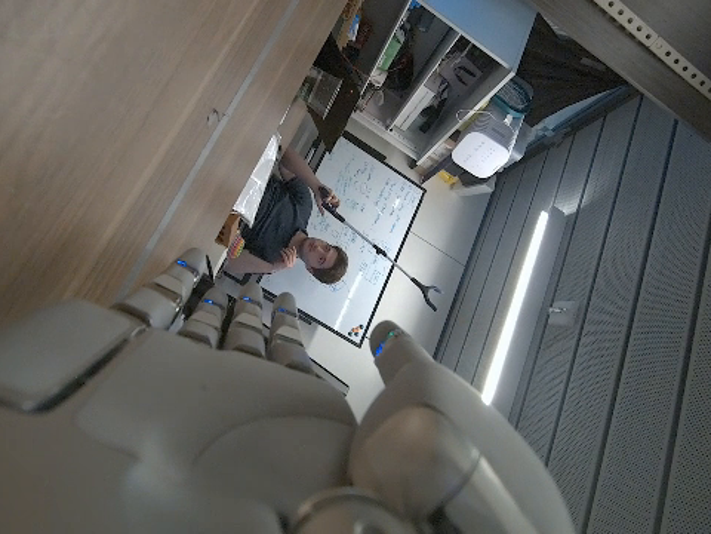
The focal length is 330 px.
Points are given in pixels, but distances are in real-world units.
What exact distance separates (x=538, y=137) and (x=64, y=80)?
3124 mm

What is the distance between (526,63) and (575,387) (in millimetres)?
1812

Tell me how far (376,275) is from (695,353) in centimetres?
146.4

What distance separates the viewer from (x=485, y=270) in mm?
2654

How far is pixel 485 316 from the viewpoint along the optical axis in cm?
240.2

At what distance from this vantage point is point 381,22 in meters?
2.292

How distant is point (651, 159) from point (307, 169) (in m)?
1.738

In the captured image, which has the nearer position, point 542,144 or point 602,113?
point 602,113

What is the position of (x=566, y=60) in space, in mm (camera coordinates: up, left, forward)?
(1139, -1233, 2191)

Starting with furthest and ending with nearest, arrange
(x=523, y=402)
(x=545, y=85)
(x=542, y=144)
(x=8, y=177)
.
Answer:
(x=542, y=144) → (x=545, y=85) → (x=523, y=402) → (x=8, y=177)

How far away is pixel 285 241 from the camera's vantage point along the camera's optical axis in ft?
5.555

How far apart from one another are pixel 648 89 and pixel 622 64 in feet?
0.501

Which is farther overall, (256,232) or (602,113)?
(602,113)

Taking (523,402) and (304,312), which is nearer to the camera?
(523,402)

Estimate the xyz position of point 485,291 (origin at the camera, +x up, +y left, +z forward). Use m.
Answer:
(-0.168, -0.914, 2.539)

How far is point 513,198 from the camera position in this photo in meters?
2.786

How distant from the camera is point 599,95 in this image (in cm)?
235.0

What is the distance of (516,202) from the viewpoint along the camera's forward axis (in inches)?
107.31

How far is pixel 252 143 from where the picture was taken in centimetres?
48.6

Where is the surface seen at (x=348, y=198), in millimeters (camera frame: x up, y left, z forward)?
(448, 65, 2343)

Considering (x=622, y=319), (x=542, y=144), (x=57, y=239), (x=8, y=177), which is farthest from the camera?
(x=542, y=144)

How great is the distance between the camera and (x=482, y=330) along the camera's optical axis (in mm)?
2359

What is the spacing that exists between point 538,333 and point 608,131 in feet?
4.138
